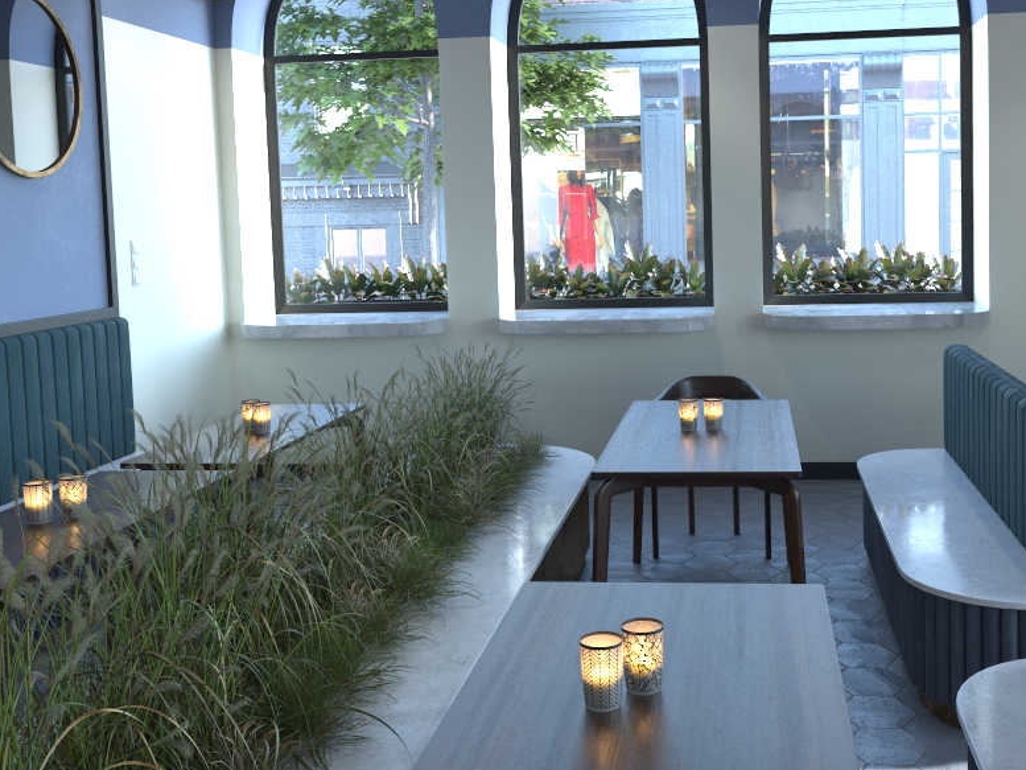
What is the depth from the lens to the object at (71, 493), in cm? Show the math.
Edges: (73, 474), (73, 518)
Real size across the view: about 13.4 cm
Size in pixels = 518 - 474 = 44 px
Focal length: about 1170 px
Distance from the camera = focal length * real size / size in pixels = 1170 * 13.4 / 44 = 356.3 cm
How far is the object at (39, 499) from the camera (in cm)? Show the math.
Edges: (37, 480), (38, 524)
Real size across the view: about 13.2 cm
Size in pixels = sqrt((38 - 37)^2 + (524 - 480)^2) = 44 px
Distance from the camera = focal length * real size / size in pixels = 1170 * 13.2 / 44 = 351.0 cm
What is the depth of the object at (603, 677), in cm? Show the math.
Edges: (600, 631), (600, 712)
Real size across the view: about 14.2 cm
Size in pixels = 712 - 631 = 81 px
Distance from the camera = focal length * real size / size in pixels = 1170 * 14.2 / 81 = 205.1 cm
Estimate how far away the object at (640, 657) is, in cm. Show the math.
Edges: (641, 617), (643, 696)
Real size across the view: about 14.3 cm
Size in pixels = sqrt((643 - 641)^2 + (696 - 617)^2) = 79 px
Distance from the camera = focal length * real size / size in pixels = 1170 * 14.3 / 79 = 211.8 cm
